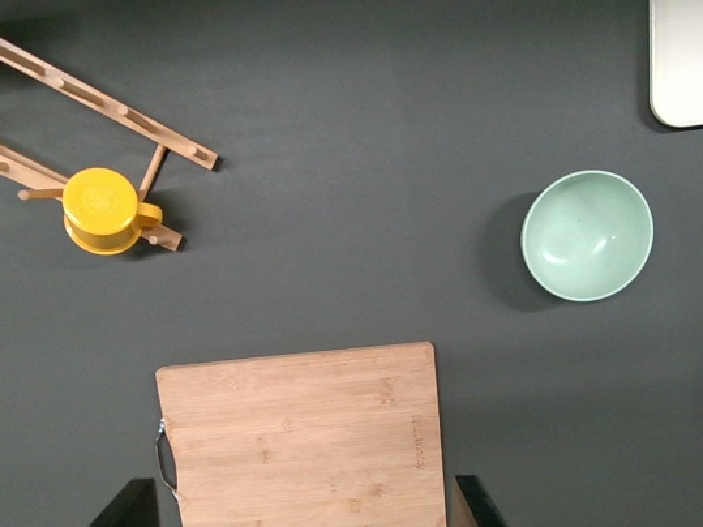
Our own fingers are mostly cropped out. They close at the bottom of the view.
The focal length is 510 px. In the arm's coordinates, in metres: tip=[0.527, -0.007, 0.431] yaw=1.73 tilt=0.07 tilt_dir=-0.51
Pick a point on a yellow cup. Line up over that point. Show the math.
Yellow cup: at (104, 215)
Where the gripper would land: (346, 319)
Error right in the picture ≈ -0.226 m
Error up in the picture ≈ 0.119 m
Picture right, in the arm's axes = (cos(yaw), sin(yaw)) = (cos(1.73), sin(1.73)) = (-0.159, 0.987)
Picture up, in the arm's axes = (-sin(yaw), cos(yaw)) = (-0.987, -0.159)
Move = error right × picture right + error up × picture up = -0.226 × (-0.159, 0.987) + 0.119 × (-0.987, -0.159) = (-0.082, -0.242) m
Target = tip + move = (0.527, -0.007) + (-0.082, -0.242) = (0.445, -0.249) m
Length of the move = √((-0.082)² + (-0.242)²) = 0.256 m
Already lined up (within 0.02 m)? 0.256 ≥ 0.02, so no
